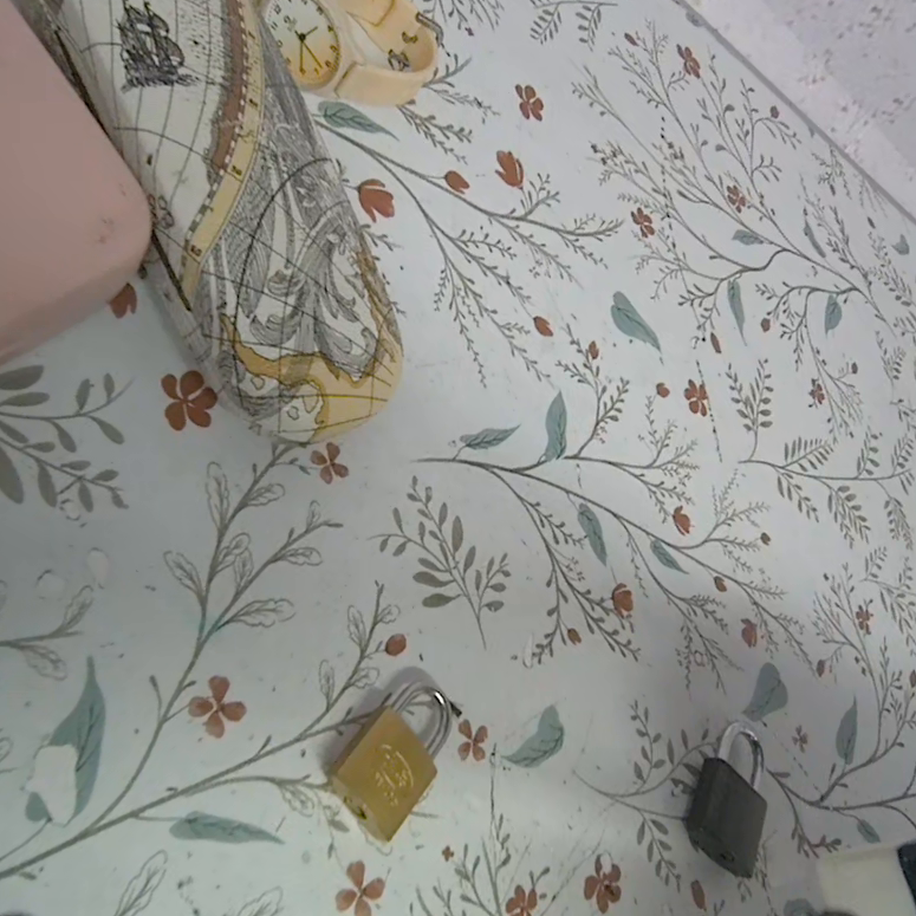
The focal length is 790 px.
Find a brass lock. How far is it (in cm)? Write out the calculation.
Position in the image: (384, 774)
Edges: (364, 730), (432, 782)
Size in the image = √((432 - 364)² + (782 - 730)²) = 86 px
Real size ≈ 2.5 cm
Depth = focal length · real size / size in the image = 790 · 2.5 / 86 = 23.0 cm
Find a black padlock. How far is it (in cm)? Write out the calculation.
Position in the image: (723, 810)
Edges: (716, 861), (743, 722)
Size in the image = √((743 - 716)² + (861 - 722)²) = 142 px
Real size ≈ 5.7 cm
Depth = focal length · real size / size in the image = 790 · 5.7 / 142 = 31.7 cm
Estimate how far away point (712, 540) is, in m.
0.344
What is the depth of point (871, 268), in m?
0.504
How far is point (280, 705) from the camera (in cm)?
21.9
